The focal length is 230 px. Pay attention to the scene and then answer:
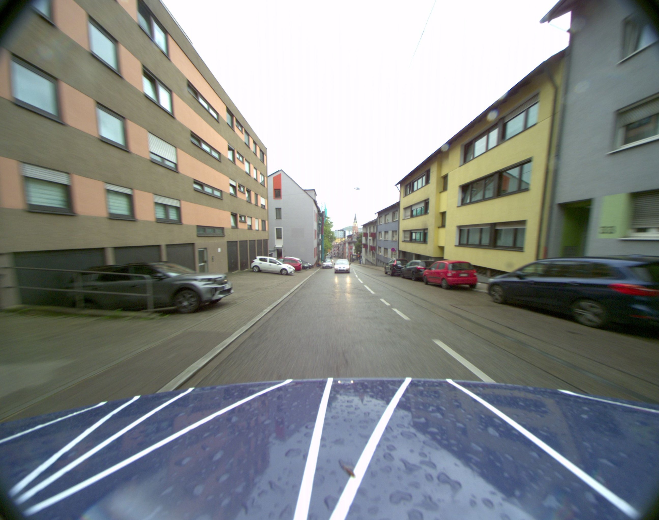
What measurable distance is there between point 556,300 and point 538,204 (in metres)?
6.10

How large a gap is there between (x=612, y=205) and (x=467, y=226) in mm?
8253

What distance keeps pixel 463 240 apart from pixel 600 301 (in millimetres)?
12466

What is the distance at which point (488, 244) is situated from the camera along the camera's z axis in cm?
1357

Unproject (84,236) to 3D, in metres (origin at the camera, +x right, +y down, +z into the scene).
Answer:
(-8.02, -0.84, 7.53)

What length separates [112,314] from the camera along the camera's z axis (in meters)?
6.28

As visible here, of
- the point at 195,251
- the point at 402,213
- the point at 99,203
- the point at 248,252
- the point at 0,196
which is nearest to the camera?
the point at 0,196

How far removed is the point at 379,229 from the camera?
44413mm

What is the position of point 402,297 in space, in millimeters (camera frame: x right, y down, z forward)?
(2782, 1358, 8963)

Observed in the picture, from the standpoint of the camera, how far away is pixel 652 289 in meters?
4.36

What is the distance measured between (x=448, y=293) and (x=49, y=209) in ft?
46.1

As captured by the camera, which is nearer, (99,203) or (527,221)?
(99,203)

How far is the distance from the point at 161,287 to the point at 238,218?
48.5ft

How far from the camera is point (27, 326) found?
17.1 feet

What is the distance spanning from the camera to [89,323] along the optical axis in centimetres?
554

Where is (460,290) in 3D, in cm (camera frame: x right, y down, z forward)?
(638, 138, 1141)

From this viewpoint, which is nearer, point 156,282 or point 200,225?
point 156,282

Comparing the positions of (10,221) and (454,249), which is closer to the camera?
(10,221)

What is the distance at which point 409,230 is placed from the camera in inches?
1084

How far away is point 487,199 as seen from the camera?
13.1 meters

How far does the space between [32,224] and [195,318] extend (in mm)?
4941

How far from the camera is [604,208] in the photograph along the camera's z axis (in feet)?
24.5

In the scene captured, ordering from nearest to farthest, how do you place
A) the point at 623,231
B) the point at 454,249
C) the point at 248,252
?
1. the point at 623,231
2. the point at 454,249
3. the point at 248,252
